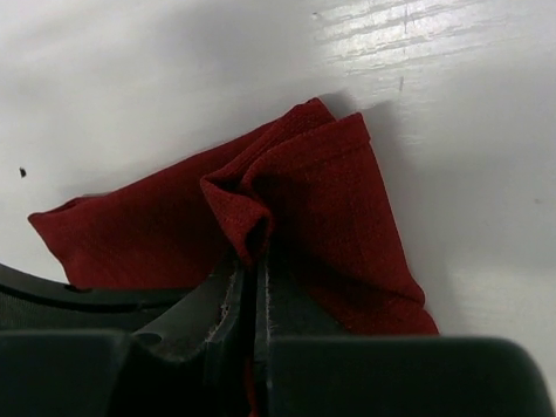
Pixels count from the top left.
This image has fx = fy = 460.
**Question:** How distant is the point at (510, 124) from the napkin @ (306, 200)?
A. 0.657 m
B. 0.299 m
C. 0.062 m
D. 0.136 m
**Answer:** C.

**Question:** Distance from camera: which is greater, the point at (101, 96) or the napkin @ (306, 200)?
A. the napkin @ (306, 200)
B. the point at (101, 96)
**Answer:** B.

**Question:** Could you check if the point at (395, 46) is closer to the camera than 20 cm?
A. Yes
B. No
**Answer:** A.

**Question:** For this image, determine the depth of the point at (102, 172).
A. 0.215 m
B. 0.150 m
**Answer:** A.

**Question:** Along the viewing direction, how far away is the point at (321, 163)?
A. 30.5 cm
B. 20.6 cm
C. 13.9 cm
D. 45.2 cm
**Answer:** C.

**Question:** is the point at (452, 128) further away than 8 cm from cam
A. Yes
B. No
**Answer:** A.

